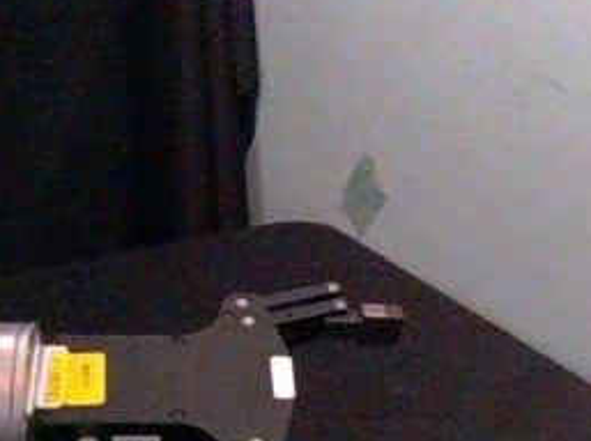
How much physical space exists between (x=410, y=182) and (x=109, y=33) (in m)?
0.369

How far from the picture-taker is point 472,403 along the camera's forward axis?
56.8 cm

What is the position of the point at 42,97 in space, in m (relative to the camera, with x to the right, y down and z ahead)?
(-0.253, -0.122, 0.912)

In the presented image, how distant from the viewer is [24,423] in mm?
312

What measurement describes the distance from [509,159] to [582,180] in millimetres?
69

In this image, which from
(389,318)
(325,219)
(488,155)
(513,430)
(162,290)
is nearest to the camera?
(389,318)

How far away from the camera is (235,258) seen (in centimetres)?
79.5

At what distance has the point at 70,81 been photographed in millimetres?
921

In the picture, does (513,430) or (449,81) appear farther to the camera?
(449,81)

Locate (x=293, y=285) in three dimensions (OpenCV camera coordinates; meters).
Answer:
(-0.002, 0.054, 0.742)

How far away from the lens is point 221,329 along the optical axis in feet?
1.164

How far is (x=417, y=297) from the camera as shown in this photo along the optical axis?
71.2 centimetres

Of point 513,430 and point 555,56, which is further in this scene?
point 555,56

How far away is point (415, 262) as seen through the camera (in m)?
0.761

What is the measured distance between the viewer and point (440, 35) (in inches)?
26.84

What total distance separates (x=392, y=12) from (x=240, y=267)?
24.2 cm

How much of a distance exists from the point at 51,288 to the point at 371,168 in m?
0.291

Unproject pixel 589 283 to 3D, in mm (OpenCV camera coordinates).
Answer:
(189, 41, 587)

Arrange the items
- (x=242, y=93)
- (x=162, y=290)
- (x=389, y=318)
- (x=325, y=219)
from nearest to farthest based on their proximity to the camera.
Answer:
(x=389, y=318)
(x=162, y=290)
(x=325, y=219)
(x=242, y=93)

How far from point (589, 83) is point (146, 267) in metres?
0.396

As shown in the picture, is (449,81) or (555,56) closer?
(555,56)

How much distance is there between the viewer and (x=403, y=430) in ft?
1.775

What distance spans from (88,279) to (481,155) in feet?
1.112
